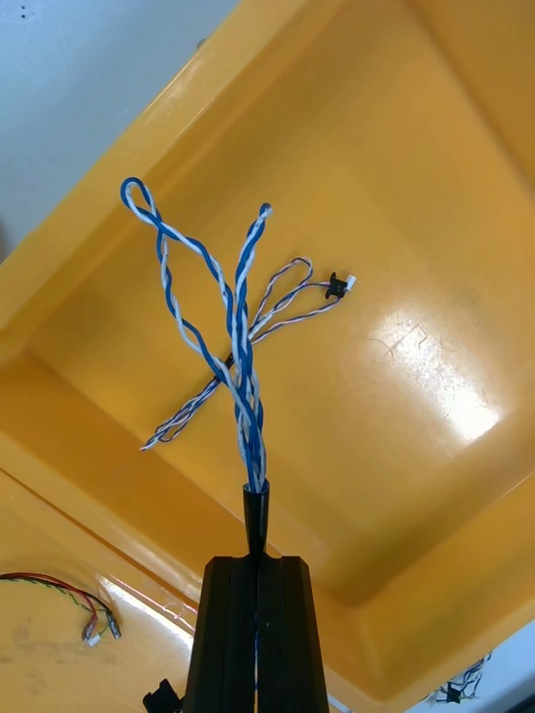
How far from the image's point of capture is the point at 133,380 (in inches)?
10.17

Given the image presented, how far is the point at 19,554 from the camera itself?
0.941ft

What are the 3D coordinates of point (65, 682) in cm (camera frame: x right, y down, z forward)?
(-14.5, 24.5, 32.7)

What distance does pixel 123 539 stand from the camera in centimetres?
21.7

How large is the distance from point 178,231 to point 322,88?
102mm

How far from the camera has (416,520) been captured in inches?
12.29

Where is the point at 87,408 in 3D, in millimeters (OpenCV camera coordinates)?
(-99, 30, 254)

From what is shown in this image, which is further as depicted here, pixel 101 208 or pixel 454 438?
pixel 454 438

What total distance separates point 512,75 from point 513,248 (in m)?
0.091

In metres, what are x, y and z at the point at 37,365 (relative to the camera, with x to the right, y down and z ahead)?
(-0.124, 0.006, 0.246)

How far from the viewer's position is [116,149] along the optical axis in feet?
0.530

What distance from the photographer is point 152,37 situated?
0.680ft

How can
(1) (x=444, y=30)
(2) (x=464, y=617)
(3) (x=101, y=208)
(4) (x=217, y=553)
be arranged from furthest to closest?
(2) (x=464, y=617) → (4) (x=217, y=553) → (1) (x=444, y=30) → (3) (x=101, y=208)

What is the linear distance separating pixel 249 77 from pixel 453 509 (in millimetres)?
297

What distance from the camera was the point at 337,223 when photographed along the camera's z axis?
9.46 inches

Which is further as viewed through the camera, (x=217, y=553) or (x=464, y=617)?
(x=464, y=617)

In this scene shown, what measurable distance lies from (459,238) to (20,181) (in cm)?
23.8

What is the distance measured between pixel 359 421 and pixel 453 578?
0.428 ft

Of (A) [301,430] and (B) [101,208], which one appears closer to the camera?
(B) [101,208]

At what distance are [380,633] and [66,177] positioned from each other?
0.352m

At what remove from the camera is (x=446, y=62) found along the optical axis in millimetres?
219

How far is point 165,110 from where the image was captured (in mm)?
159

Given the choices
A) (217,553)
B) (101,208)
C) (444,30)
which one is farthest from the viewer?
(217,553)
